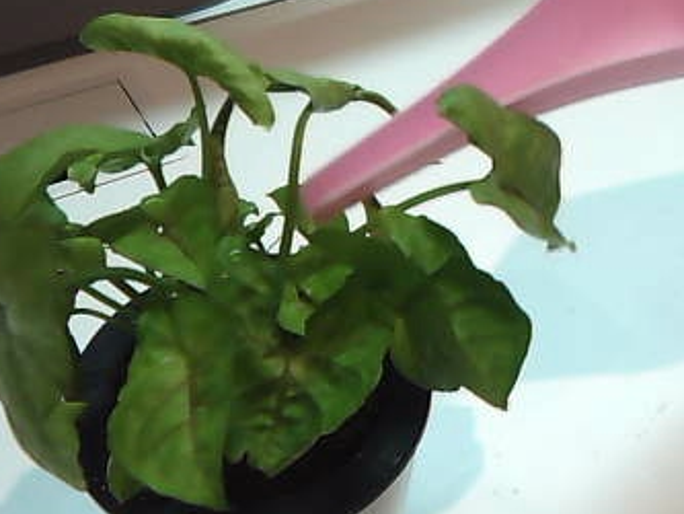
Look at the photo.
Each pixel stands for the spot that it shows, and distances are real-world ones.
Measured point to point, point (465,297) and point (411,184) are 35.7cm apart.
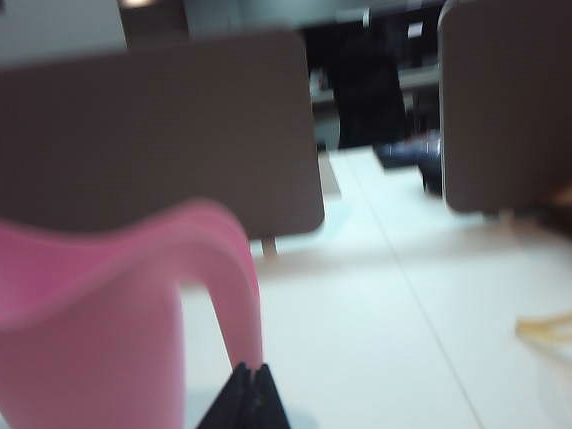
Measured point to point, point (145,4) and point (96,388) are 641.9cm apart.
